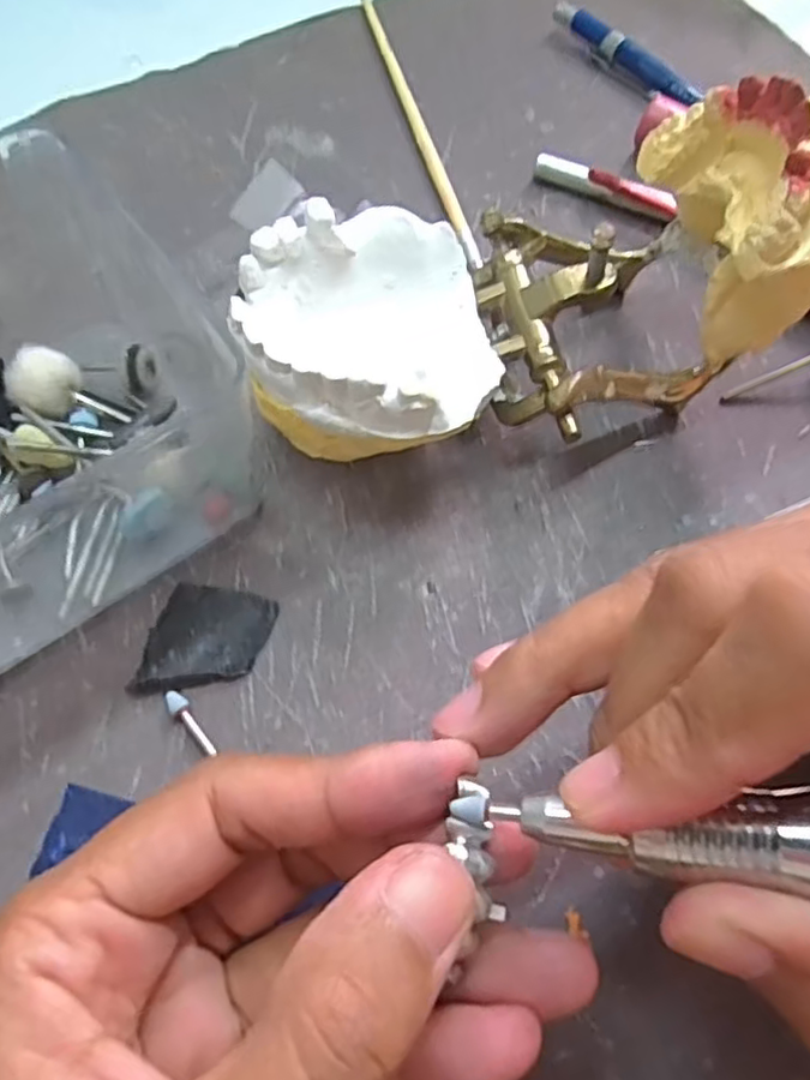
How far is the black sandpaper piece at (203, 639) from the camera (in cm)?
19.3
